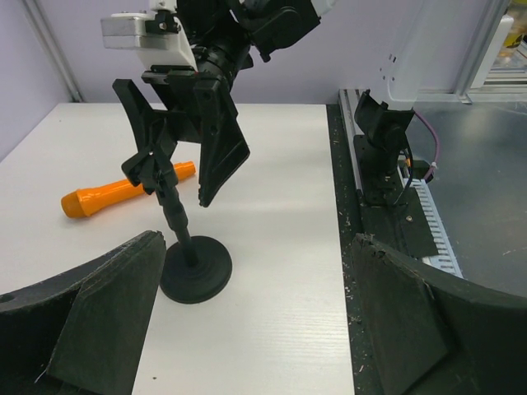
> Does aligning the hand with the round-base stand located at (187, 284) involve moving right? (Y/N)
N.
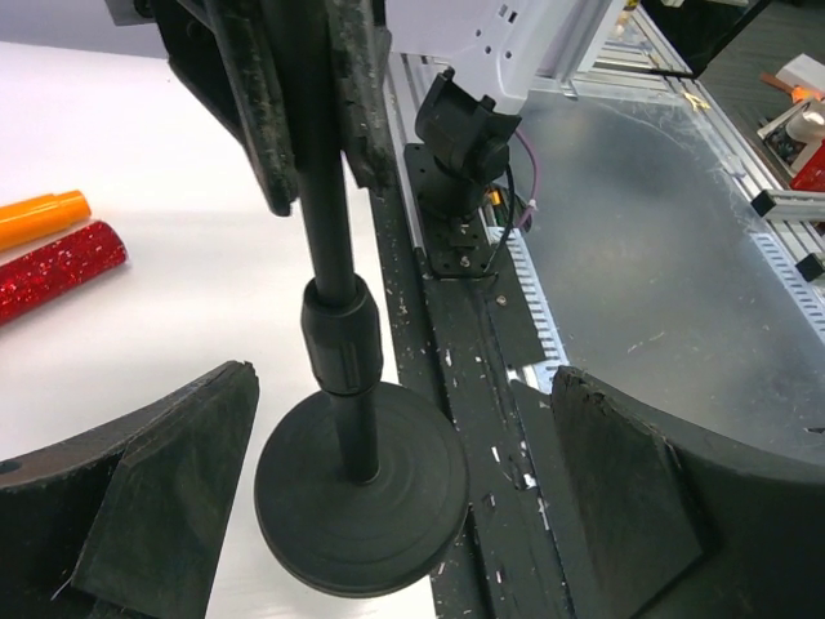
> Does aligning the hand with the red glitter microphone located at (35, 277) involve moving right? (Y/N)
N.
